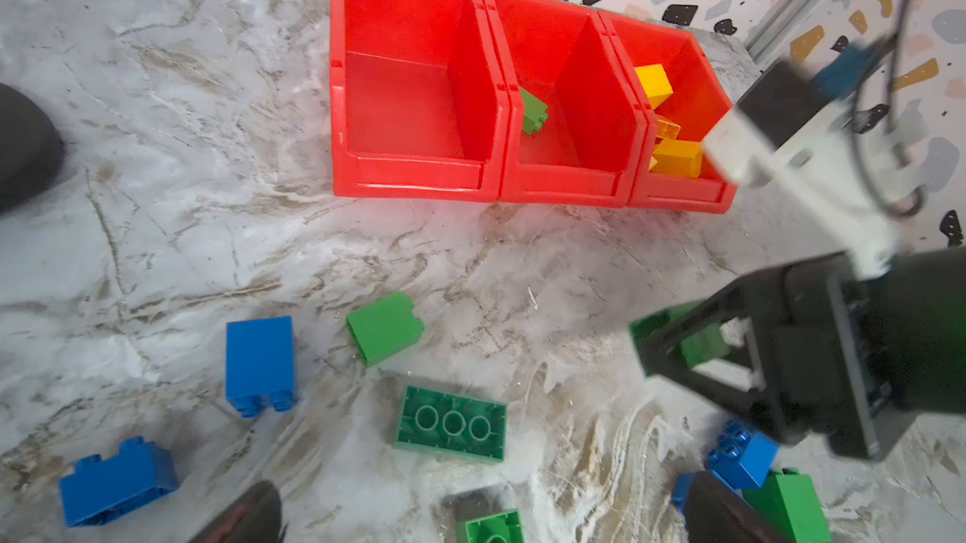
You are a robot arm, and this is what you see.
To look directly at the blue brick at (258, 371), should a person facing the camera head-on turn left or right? right
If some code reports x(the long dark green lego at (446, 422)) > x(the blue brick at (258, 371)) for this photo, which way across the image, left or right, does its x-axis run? right
